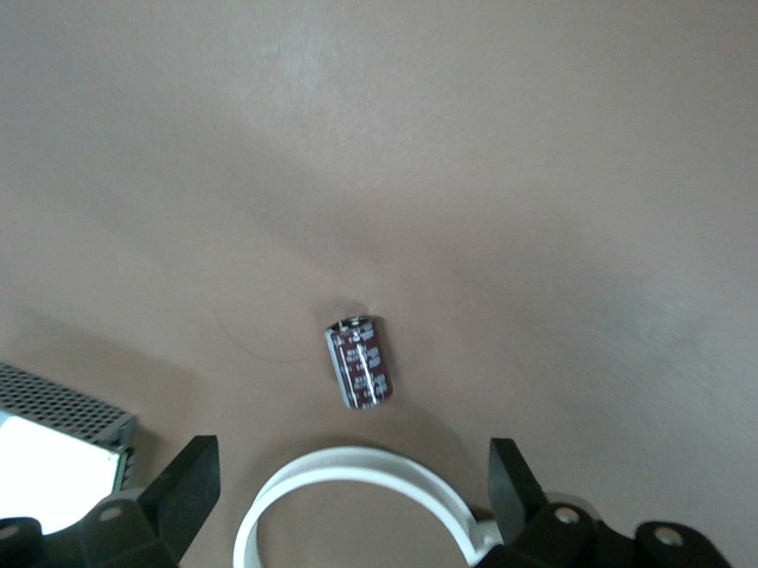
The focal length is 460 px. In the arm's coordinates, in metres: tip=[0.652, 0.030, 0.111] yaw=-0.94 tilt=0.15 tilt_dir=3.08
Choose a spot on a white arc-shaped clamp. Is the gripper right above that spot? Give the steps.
White arc-shaped clamp: at (372, 466)
Going straight down, the gripper lands at: (379, 367)
Gap right in the picture ~ -0.007 m
Gap up in the picture ~ -0.068 m
Picture right, in the arm's axes = (cos(yaw), sin(yaw)) = (cos(-0.94), sin(-0.94)) = (0.590, -0.808)
Picture up, in the arm's axes = (-sin(yaw), cos(yaw)) = (0.808, 0.590)
Move = gap right * picture right + gap up * picture up = -0.007 * (0.590, -0.808) + (-0.068) * (0.808, 0.590) = (-0.059, -0.034) m
New position = tip + move = (0.652, 0.030) + (-0.059, -0.034) = (0.593, -0.004) m
Distance to move = sqrt((-0.059)**2 + (-0.034)**2) = 0.068 m
Lined up (within 0.02 m)? 0.068 >= 0.02, so no
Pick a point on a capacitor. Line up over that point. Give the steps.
Capacitor: at (357, 354)
Going straight down, the gripper lands at: (379, 367)
Gap right in the picture ~ -0.012 m
Gap up in the picture ~ 0.009 m
Picture right, in the arm's axes = (cos(yaw), sin(yaw)) = (cos(-0.94), sin(-0.94)) = (0.590, -0.808)
Picture up, in the arm's axes = (-sin(yaw), cos(yaw)) = (0.808, 0.590)
Move = gap right * picture right + gap up * picture up = -0.012 * (0.590, -0.808) + 0.009 * (0.808, 0.590) = (0.000, 0.015) m
New position = tip + move = (0.652, 0.030) + (0.000, 0.015) = (0.652, 0.045) m
Distance to move = sqrt(0.000**2 + 0.015**2) = 0.015 m
Already lined up (within 0.02 m)? 0.015 < 0.02, so yes
